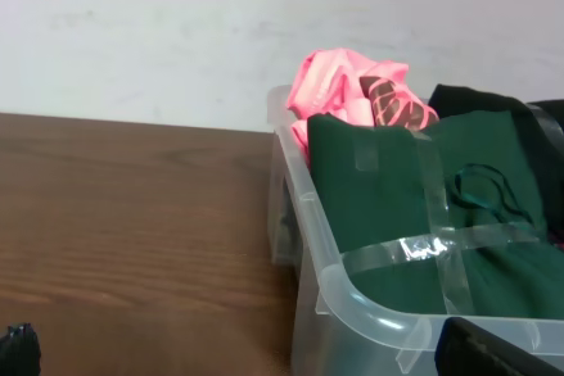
**Question:** How far would the fingers have to move in a straight line to touch the pink garment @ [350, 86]? Roughly is fine. Tell me briefly.
**Answer:** About 271 mm from the pink garment.

**Question:** left or right of the gripper, the green cloth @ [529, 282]? Tell me briefly.
**Answer:** Right, judging by the image.

**Question:** I'm teleoperating. How do I nudge the gripper in its own frame to get to the container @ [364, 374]? Roughly is fine. Answer in a sentence.
**Answer:** Go 59 mm to the right, 75 mm down and 55 mm forward.

**Question:** By how much should the gripper move forward to bring its tips level with the green cloth? Roughly is fine. Tell me briefly.
**Answer:** I'd say 85 mm.

